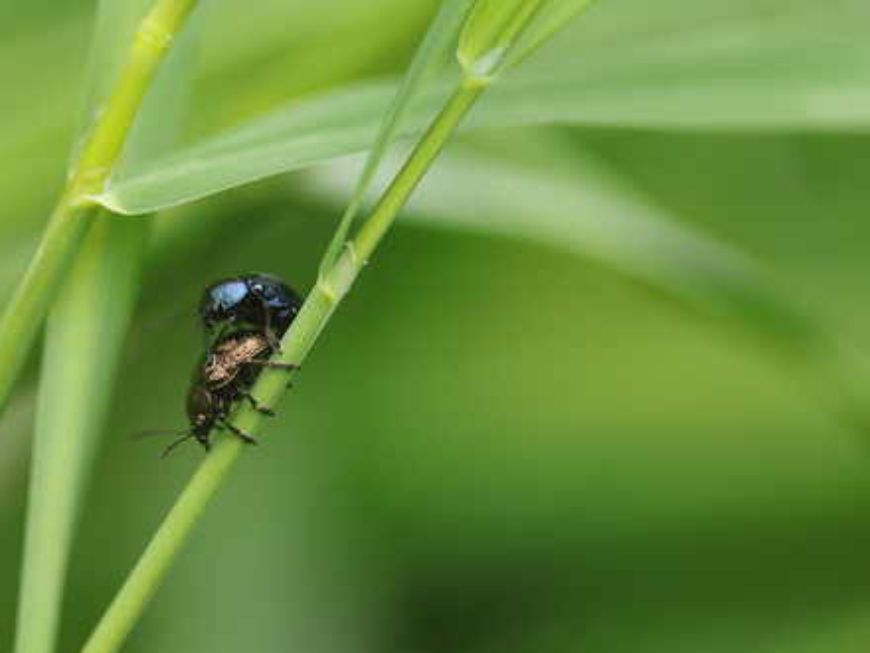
Input: Tell me the width of the mating insect pair at pixel (x=236, y=351) in the real world. (Unit: millimeters)
Output: Approx. 6 millimetres
Input: If I'm looking through this camera, how far away is the insect at pixel (x=224, y=386)? (Unit: millimeters)
Output: Approx. 77 millimetres
Input: Give the true size of the mating insect pair at pixel (x=236, y=351) along its longest axis. (Unit: millimeters)
Output: Approx. 11 millimetres
